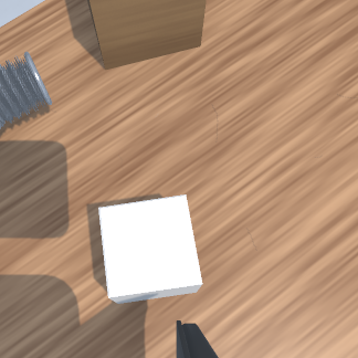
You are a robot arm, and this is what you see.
**Can you measure the cube @ (x=149, y=250) to the surface at (x=69, y=314)?
[a] 5 cm [b] 3 cm**
[a]

**Measured from the camera, is the surface at (x=122, y=177) farther than the cube @ (x=149, y=250)?
[a] No [b] Yes**
[b]

**The surface at (x=41, y=175) closer than 8.9 cm to the lens?
[a] No [b] Yes**
[a]

**In this picture, how far from the camera is the surface at (x=216, y=93)?
[a] 11 cm [b] 3 cm [c] 21 cm [d] 5 cm**
[c]

**Okay, the surface at (x=16, y=283) versus the surface at (x=354, y=93): which one's closer to the camera?
[a] the surface at (x=16, y=283) [b] the surface at (x=354, y=93)**
[a]

**which of the surface at (x=69, y=314) and the surface at (x=354, y=179) does the camera see from farther away
[a] the surface at (x=69, y=314) [b] the surface at (x=354, y=179)**
[b]

